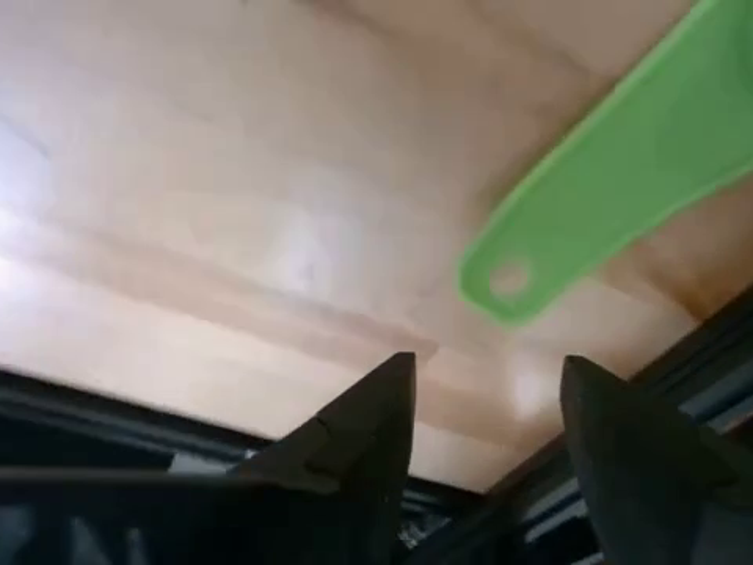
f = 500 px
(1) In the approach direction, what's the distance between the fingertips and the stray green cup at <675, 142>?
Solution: 0.021 metres
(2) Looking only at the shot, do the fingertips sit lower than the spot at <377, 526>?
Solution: No
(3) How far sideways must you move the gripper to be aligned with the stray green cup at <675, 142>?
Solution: Right: 0.043 metres
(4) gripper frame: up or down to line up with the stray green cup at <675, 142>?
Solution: Up
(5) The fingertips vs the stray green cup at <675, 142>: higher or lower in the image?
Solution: Lower
